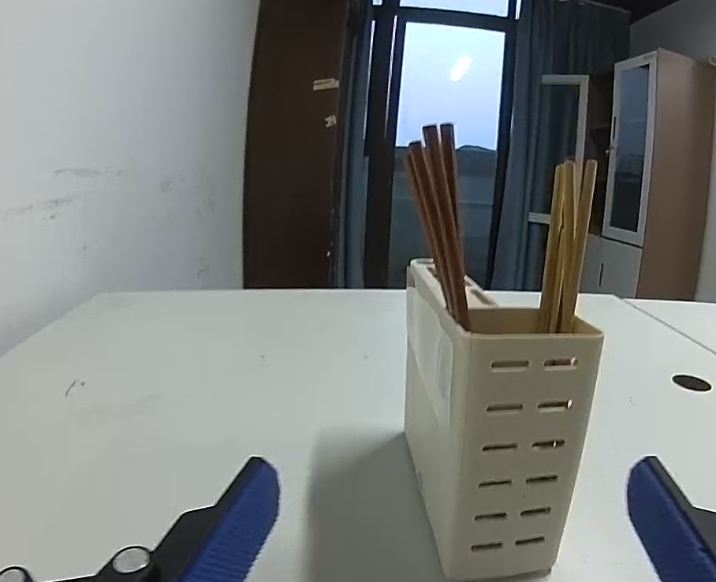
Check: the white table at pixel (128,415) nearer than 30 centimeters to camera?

No

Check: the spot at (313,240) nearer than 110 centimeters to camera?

No

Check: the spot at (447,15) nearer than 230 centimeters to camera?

No

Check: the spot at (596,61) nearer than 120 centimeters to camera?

No

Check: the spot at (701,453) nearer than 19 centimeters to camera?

No

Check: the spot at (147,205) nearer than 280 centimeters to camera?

Yes

